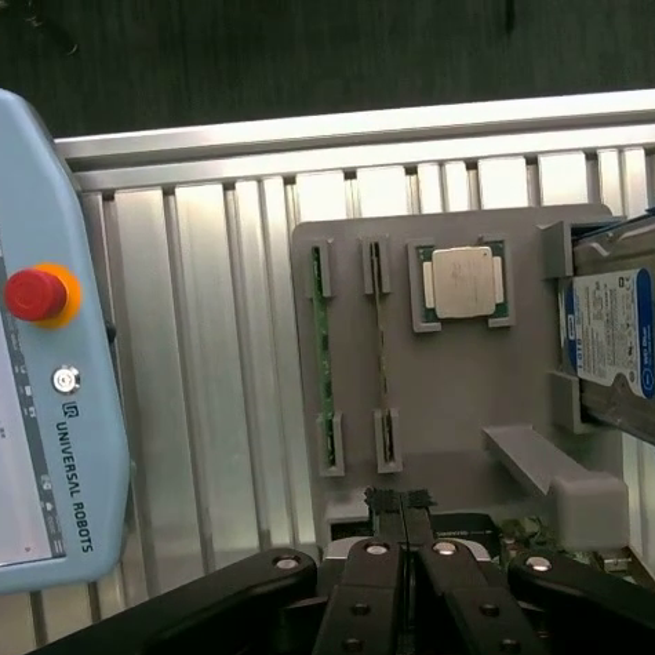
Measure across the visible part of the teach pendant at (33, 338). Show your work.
Physical size ≈ 28.8 cm
Edges: (33, 109), (33, 590)
Apparent size = 590 − 109 = 481 px
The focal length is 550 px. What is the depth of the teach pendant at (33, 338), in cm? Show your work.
Depth = focal length × physical size ÷ apparent size = 550 × 28.8 ÷ 481 = 32.9 cm
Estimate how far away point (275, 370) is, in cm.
36.1
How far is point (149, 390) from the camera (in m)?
0.359
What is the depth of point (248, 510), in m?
0.365
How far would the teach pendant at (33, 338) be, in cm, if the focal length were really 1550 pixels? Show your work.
Depth = focal length × physical size ÷ apparent size = 1550 × 28.8 ÷ 481 = 92.8 cm
